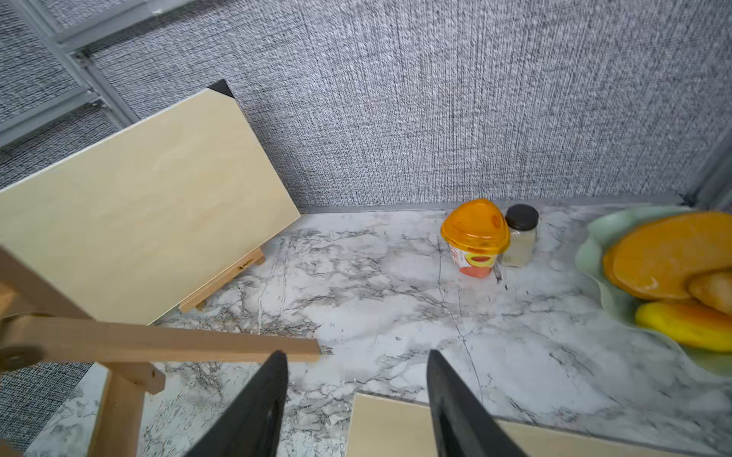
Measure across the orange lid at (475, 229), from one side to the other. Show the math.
Actual span ~ 8.3 cm
Opposite edges: (475, 200), (475, 253)
Span in pixels = 253 - 200 = 53 px
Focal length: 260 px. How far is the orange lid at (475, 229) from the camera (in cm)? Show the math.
Distance = focal length * actual span / span in pixels = 260 * 8.3 / 53 = 40.7 cm
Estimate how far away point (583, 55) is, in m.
0.359
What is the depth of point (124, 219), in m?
0.446
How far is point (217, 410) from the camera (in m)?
0.432
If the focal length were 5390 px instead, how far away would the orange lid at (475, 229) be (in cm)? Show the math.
Distance = focal length * actual span / span in pixels = 5390 * 8.3 / 53 = 844.1 cm
